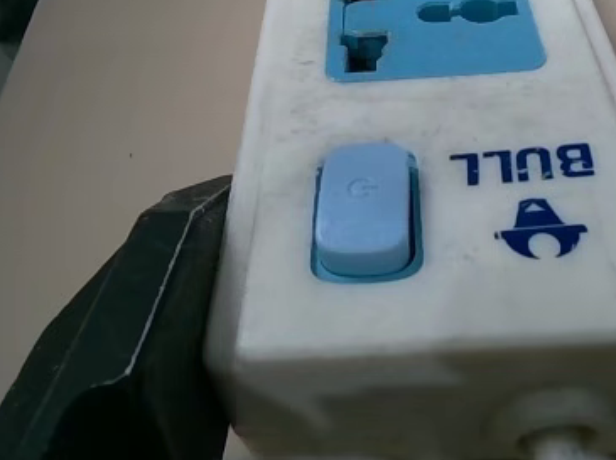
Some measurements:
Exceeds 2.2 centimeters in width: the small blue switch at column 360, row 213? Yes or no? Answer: No.
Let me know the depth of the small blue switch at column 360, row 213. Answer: About 7.3 centimeters.
